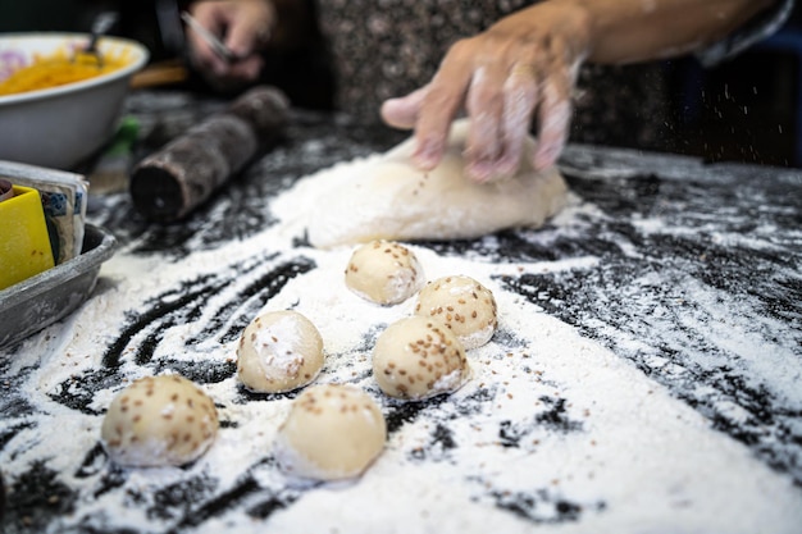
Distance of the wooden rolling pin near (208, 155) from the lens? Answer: I'd estimate 88.4 cm.
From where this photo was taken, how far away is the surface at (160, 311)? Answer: About 73.5 cm from the camera.
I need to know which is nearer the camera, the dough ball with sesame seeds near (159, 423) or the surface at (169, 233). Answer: Looks like the dough ball with sesame seeds near (159, 423).
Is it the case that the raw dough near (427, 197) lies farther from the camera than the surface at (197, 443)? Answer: Yes
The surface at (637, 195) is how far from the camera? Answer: Maybe 86.6 cm.
